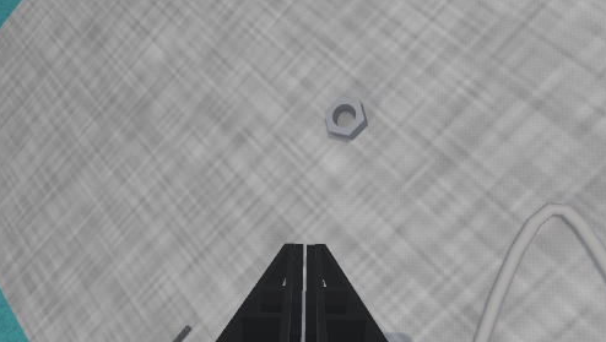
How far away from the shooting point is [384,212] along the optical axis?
0.739ft

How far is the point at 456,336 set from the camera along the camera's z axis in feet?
0.668

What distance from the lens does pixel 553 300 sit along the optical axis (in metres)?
0.194

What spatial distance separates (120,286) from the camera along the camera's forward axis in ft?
0.884
